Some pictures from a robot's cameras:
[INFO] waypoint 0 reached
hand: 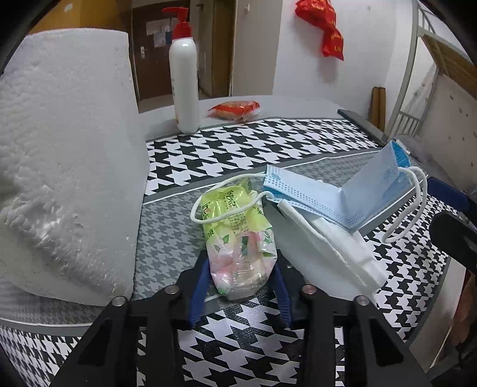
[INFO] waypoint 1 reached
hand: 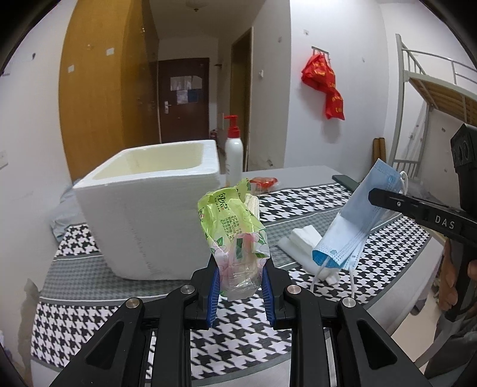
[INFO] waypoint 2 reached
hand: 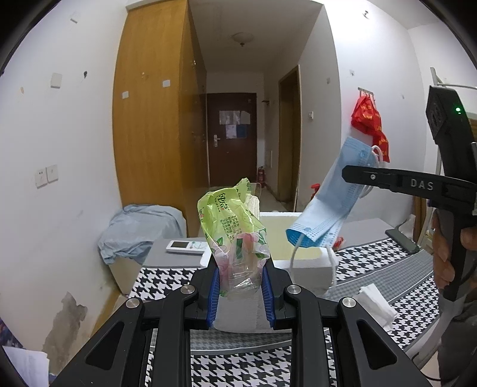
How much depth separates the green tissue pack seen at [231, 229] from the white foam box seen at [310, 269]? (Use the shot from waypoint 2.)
0.093m
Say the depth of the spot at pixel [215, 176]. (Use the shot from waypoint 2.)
3.924m
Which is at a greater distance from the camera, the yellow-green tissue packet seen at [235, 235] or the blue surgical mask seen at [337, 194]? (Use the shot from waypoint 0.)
the blue surgical mask
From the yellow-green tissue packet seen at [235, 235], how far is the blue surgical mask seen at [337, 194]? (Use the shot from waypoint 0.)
0.110m
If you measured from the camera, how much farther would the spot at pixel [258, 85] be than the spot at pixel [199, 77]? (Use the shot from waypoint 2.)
1.105m
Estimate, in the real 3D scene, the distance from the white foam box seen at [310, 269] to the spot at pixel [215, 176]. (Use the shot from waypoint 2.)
3.839m
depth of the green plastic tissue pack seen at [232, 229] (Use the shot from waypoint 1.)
0.110m
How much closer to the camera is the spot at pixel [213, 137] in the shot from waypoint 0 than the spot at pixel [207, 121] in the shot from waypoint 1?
3.276m
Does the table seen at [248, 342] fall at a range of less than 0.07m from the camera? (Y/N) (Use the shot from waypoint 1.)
N
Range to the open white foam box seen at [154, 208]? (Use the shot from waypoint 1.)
0.176m
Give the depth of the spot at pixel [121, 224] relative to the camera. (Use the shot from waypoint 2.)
1.161m
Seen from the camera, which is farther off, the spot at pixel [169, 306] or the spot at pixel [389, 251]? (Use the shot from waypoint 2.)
the spot at pixel [389, 251]
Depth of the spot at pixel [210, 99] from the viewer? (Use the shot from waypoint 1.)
3.282m
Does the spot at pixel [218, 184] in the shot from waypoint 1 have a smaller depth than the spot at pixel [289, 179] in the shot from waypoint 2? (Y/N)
Y
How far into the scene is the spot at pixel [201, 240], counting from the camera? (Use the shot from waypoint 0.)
0.141m
